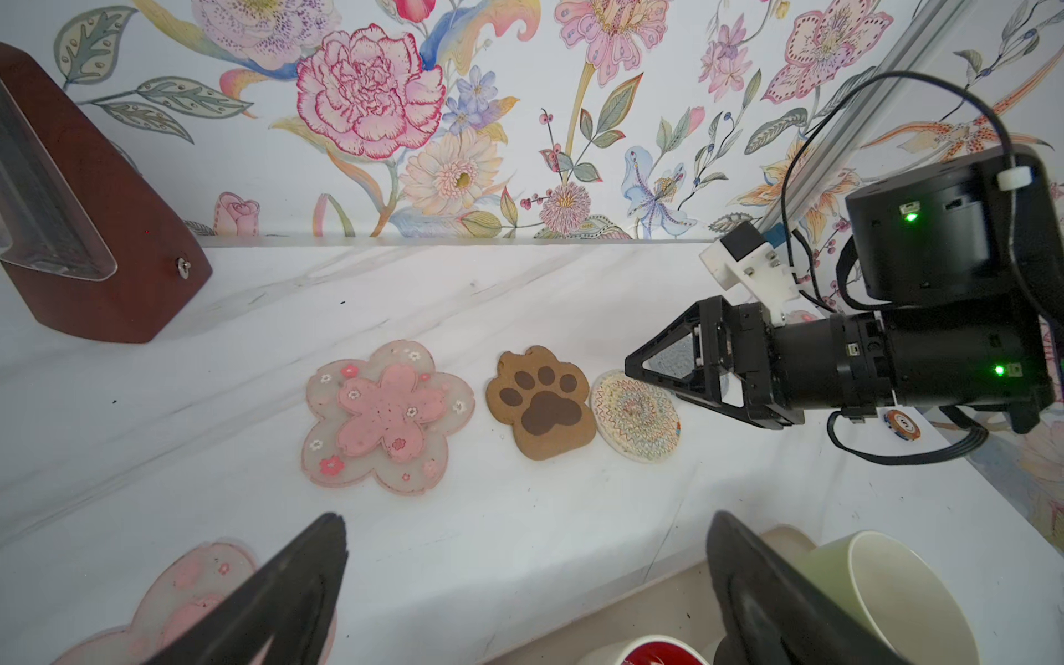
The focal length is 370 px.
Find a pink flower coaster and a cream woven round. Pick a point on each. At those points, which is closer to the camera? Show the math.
Pink flower coaster: at (389, 407), depth: about 35.5 cm
Cream woven round: at (633, 409), depth: about 41.9 cm
Depths: 35.5 < 41.9
Closer to the camera: pink flower coaster
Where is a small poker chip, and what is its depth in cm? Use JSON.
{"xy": [895, 419], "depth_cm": 50.4}
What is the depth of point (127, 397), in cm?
31.0
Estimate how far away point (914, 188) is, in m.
0.187
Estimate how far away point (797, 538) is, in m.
0.357
